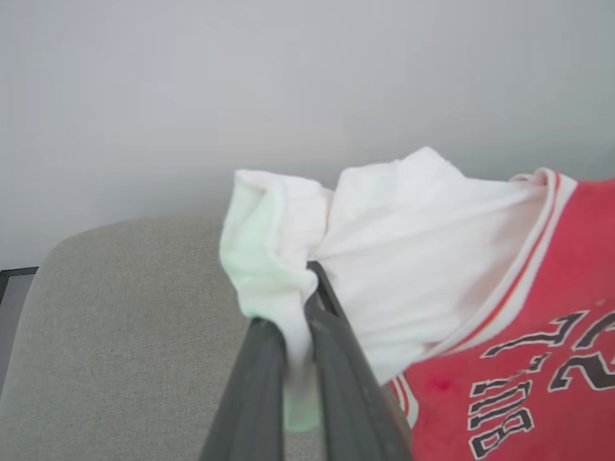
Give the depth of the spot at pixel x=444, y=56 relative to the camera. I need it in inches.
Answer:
13.7 in
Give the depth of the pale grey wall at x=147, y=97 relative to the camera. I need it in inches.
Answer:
13.8 in
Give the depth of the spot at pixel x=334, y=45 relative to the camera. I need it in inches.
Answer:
12.8 in
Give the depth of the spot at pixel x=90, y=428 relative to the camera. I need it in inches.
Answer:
11.3 in
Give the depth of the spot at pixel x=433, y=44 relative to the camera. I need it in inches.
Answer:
13.2 in
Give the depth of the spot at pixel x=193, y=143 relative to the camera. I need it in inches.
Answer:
16.4 in
